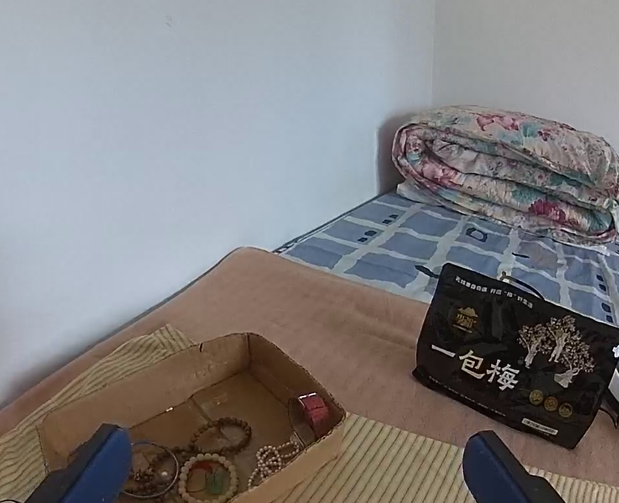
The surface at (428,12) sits 1319 mm from the camera.
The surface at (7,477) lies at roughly 285 mm from the camera.
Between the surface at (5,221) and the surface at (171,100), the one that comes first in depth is the surface at (5,221).
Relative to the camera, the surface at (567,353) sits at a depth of 364 mm.
